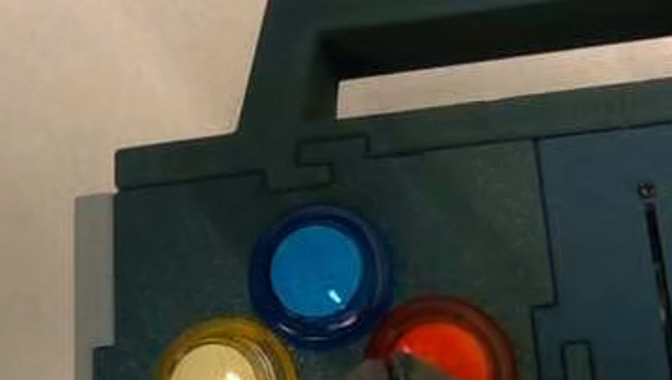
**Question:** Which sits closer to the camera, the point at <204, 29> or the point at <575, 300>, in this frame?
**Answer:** the point at <575, 300>

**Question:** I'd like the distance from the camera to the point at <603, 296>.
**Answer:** 0.164m

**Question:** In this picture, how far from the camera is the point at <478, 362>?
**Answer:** 0.158m

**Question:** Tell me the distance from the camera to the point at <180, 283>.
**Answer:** 0.181m

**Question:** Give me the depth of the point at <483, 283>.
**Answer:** 0.170m

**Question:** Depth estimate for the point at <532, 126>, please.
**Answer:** 0.177m

